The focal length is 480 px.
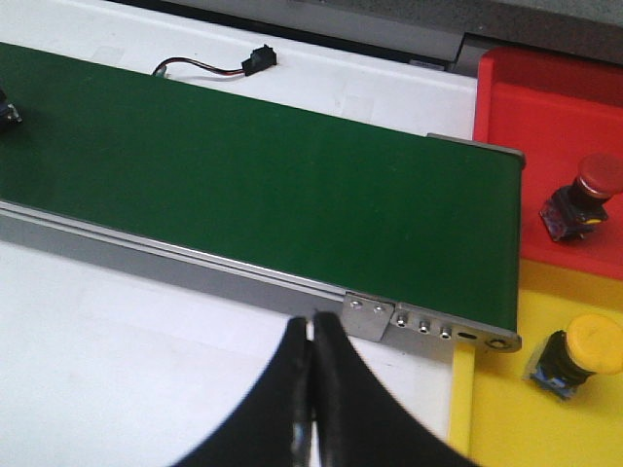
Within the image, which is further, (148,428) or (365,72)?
(365,72)

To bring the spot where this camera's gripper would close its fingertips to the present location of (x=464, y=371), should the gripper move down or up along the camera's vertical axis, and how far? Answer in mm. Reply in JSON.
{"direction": "down", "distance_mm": 70}

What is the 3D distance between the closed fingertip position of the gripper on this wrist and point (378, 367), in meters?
0.257

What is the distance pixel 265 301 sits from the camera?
0.383 metres

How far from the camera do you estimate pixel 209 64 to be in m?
0.526

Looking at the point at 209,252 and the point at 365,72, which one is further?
the point at 365,72

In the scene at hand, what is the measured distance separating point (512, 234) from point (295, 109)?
0.194 meters

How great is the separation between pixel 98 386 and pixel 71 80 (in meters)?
0.249

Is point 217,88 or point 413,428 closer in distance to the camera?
point 413,428

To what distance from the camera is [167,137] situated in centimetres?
37.6

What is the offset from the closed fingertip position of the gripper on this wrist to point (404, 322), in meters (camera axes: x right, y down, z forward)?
(0.060, 0.034, 0.197)

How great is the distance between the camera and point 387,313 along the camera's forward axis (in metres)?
0.317

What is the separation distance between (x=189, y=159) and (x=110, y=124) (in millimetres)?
73

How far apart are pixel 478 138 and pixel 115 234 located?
31.7 centimetres

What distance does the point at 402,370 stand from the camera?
0.356 metres

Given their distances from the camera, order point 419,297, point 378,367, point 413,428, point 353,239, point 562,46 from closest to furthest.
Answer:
1. point 413,428
2. point 419,297
3. point 353,239
4. point 378,367
5. point 562,46

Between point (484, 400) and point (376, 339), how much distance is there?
0.086m

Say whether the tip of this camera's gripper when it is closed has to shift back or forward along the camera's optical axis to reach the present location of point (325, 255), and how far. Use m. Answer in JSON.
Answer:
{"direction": "forward", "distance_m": 0.210}

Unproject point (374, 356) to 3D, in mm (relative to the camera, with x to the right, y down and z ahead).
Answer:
(50, 101, 361)

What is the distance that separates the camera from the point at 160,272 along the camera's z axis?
392mm

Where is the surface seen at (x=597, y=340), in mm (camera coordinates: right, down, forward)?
(176, 72, 295)

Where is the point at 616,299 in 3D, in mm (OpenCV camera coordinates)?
(242, 60, 380)

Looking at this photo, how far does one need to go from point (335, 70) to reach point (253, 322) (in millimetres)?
299

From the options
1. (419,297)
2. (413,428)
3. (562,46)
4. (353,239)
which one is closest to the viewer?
(413,428)

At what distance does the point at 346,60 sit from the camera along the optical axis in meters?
0.537

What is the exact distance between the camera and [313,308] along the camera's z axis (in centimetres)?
37.8

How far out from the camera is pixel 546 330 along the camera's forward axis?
375mm
